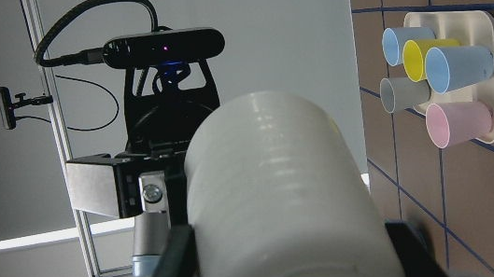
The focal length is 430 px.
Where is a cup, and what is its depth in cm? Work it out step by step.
Position in the image: (455, 122)
Endpoints: (458, 103), (460, 142)
Apparent span = √((460 − 458)² + (142 − 103)²) = 39 px
Actual span ≈ 6.5 cm
Depth = focal length × actual span / apparent span = 430 × 6.5 / 39 = 71.7 cm
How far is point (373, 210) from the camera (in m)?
0.13
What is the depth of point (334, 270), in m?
0.11
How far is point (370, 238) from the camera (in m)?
0.12
